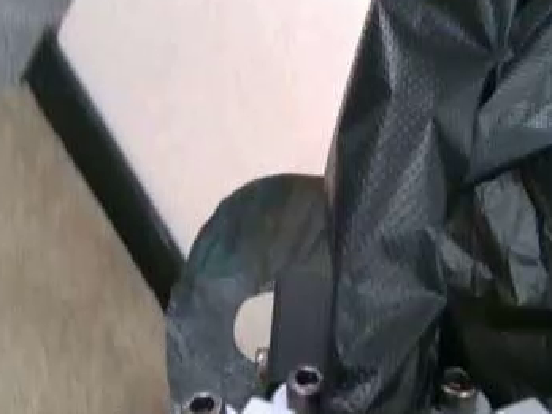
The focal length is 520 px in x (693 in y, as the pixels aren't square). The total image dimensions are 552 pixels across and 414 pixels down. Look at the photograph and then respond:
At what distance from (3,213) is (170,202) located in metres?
0.146

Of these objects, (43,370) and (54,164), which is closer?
(43,370)

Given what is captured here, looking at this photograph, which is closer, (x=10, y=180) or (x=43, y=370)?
(x=43, y=370)

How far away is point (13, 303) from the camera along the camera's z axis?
1.447ft

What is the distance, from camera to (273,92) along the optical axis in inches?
17.52

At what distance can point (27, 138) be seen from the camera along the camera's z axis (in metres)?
0.525

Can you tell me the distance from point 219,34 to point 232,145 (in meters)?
0.072

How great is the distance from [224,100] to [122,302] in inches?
7.21

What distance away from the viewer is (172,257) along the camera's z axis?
0.530m

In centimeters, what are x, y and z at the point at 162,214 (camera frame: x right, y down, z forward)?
(-11.4, 0.7, 53.0)

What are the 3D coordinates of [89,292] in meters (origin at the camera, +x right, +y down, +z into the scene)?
(-0.176, 0.062, 0.494)

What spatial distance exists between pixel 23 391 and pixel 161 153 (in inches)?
7.89

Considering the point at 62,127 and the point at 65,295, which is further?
the point at 62,127

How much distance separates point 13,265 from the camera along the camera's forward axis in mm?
457

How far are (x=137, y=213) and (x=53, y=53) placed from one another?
0.477 ft

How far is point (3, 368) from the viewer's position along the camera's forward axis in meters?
0.412

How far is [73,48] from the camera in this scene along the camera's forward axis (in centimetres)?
53.2

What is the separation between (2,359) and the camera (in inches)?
16.32

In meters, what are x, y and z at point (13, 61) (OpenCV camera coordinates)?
(-0.271, -0.112, 0.558)

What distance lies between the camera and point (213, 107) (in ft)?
1.558

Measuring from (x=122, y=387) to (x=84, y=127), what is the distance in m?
0.202
